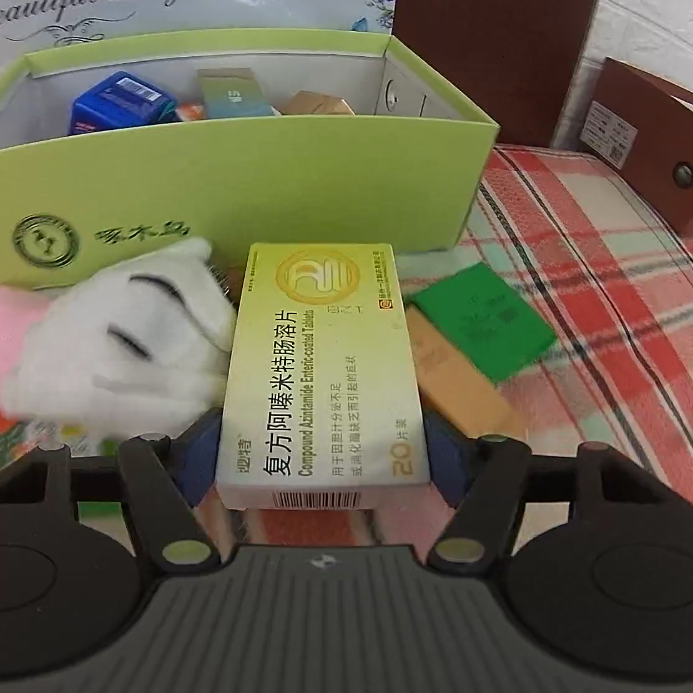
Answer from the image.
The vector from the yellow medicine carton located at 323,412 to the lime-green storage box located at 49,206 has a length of 0.155 m.
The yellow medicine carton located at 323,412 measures 0.060 m across.
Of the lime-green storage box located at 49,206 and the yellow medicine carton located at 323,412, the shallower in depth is the yellow medicine carton.
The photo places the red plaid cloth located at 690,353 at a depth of 0.252 m.
